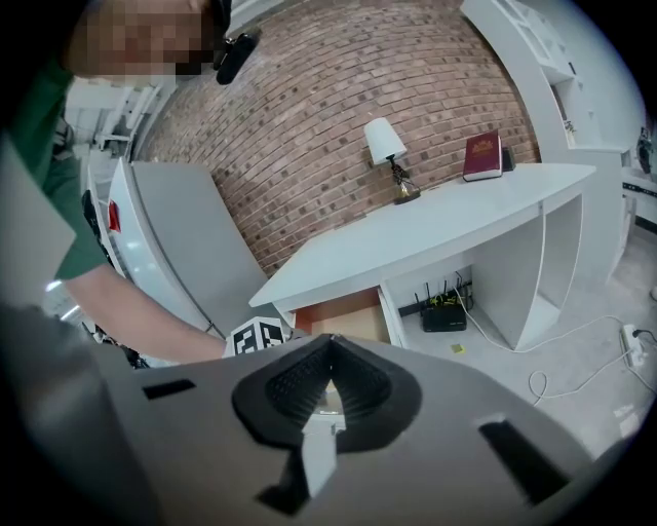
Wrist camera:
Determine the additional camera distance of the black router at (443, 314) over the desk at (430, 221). 444 mm
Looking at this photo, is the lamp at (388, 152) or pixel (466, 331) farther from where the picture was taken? Pixel (466, 331)
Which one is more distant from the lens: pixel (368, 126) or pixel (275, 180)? Pixel (275, 180)
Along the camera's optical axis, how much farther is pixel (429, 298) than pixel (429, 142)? 263 mm
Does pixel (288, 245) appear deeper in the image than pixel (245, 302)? Yep
